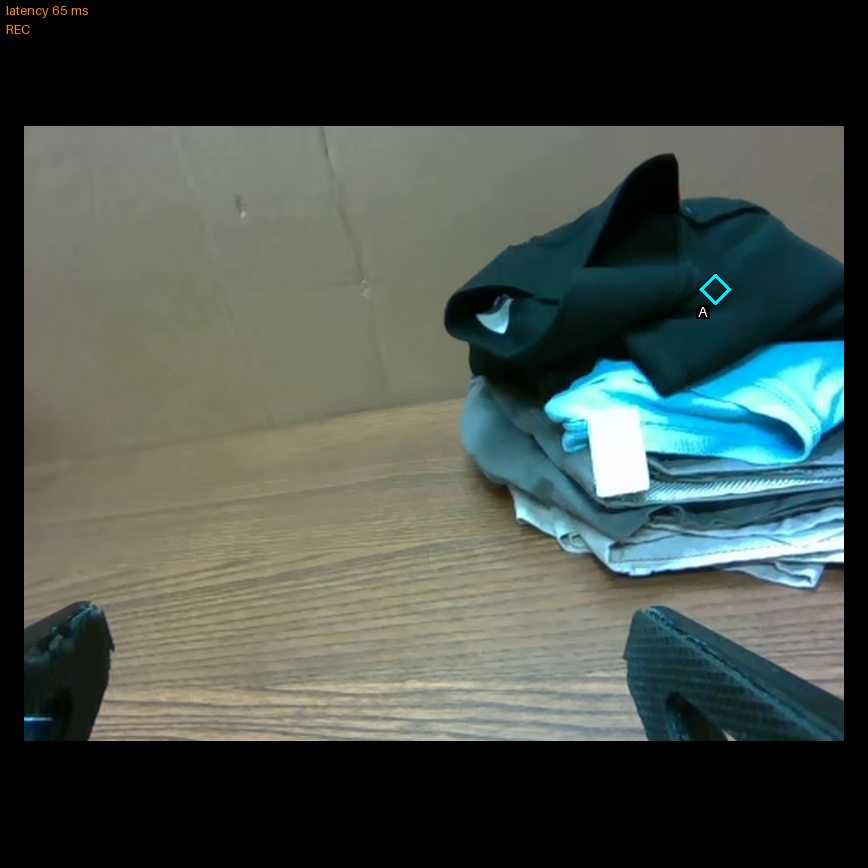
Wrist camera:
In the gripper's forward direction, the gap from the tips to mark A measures 24.5 centimeters.
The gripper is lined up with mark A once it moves 19.4 centimeters right and 1.5 centimeters up.
